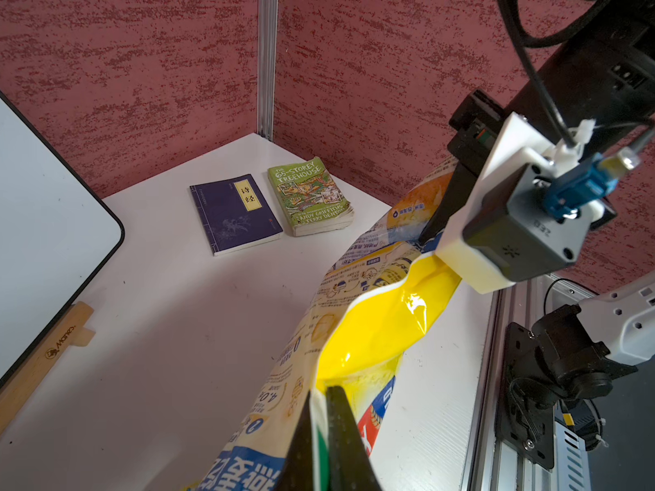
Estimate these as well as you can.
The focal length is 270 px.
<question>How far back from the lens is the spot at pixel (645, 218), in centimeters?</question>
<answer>Somewhere near 50 centimeters.</answer>
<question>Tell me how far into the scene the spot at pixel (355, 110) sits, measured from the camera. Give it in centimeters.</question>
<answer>The camera is 67 centimeters from the spot at pixel (355, 110).</answer>
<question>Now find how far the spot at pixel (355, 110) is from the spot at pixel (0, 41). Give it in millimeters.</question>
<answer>It comes to 586 millimeters.</answer>
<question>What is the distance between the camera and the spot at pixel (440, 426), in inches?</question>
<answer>It's 15 inches away.</answer>
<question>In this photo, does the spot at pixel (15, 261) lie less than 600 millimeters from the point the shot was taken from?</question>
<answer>yes</answer>
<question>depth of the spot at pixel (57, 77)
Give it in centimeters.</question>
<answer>40 centimeters, roughly.</answer>
